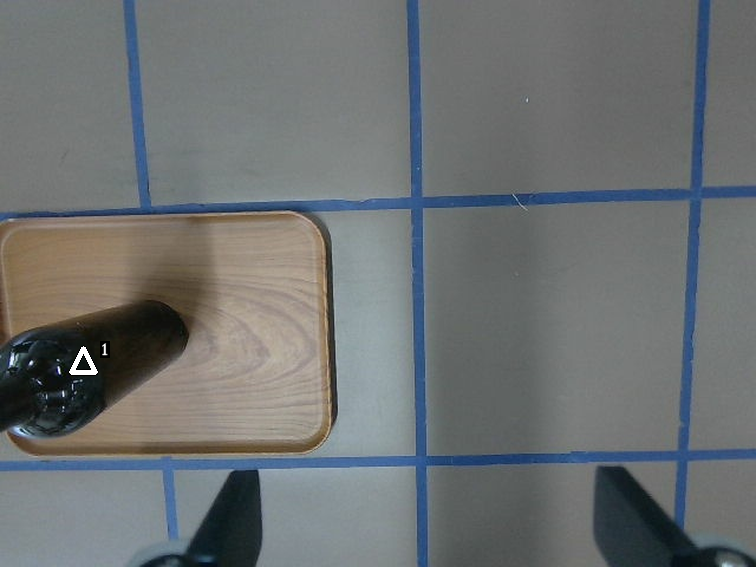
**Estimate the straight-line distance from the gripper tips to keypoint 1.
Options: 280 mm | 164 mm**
280 mm

